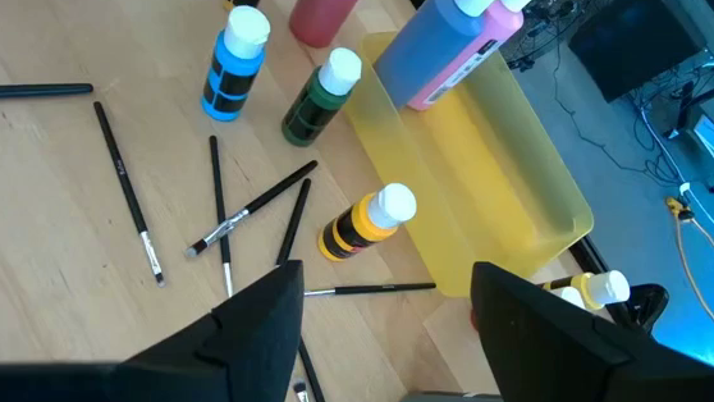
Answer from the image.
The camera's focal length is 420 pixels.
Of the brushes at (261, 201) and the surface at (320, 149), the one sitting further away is the surface at (320, 149).
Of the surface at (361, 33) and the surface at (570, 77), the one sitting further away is the surface at (570, 77).
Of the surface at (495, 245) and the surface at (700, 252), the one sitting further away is the surface at (700, 252).
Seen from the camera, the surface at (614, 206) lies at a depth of 7.0ft.
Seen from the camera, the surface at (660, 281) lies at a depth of 6.9ft.
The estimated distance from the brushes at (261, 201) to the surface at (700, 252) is 9.6ft.
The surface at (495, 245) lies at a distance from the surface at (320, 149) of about 0.7ft.
